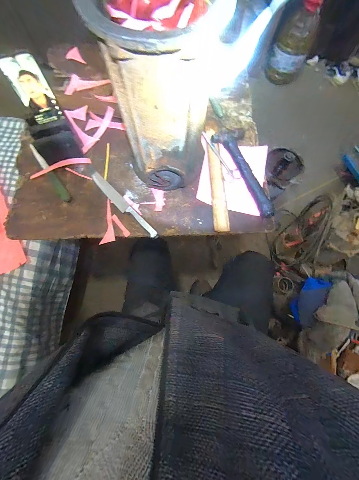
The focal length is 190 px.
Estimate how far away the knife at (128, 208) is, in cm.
53.3
